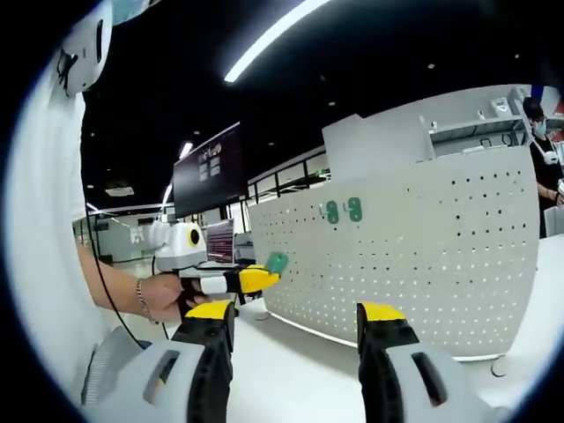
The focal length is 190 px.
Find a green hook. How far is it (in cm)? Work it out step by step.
Pixel: (277, 263)
Opposite edges: (271, 272), (282, 252)
Apparent size = sqrt((282 - 271)^2 + (272 - 252)^2) = 23 px
Physical size ≈ 2.9 cm
Depth = focal length * physical size / apparent size = 190 * 2.9 / 23 = 24.0 cm
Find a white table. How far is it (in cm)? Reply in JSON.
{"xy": [291, 370], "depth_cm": 29.5}
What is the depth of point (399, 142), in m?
2.230
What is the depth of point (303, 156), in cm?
402.0
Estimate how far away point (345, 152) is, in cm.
283.1
